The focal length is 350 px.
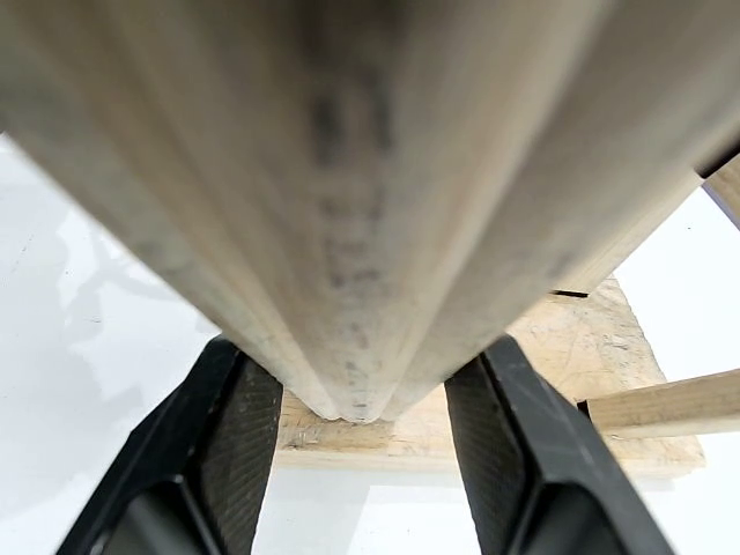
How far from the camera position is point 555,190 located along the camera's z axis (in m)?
0.036

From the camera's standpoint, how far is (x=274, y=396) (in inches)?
3.30

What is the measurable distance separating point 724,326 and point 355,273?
30.6cm

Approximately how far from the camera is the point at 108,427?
158 millimetres

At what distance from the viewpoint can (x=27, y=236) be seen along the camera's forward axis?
0.686 feet

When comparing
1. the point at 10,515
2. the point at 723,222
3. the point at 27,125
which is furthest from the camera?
the point at 723,222

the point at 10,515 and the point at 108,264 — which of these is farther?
the point at 108,264

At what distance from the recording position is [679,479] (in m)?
0.169

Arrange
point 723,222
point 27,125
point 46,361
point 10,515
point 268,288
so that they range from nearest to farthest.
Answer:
point 27,125
point 268,288
point 10,515
point 46,361
point 723,222

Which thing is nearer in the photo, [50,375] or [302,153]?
[302,153]

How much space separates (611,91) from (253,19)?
0.097 ft

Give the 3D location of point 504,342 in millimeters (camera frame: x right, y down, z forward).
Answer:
(28, 9, 71)

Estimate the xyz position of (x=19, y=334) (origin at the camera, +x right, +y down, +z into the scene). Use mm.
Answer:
(-177, 18, 177)

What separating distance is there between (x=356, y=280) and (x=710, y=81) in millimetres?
38

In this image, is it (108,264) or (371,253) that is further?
(108,264)

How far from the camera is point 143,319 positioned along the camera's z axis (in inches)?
7.44

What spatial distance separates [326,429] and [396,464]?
1.25 inches

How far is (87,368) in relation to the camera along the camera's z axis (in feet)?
0.563

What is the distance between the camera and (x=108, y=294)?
195 mm

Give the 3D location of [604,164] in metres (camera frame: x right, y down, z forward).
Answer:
(0.022, -0.013, 0.033)

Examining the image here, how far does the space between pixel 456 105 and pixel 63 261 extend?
0.253 m

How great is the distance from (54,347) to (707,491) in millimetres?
331

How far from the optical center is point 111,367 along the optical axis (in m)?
0.173
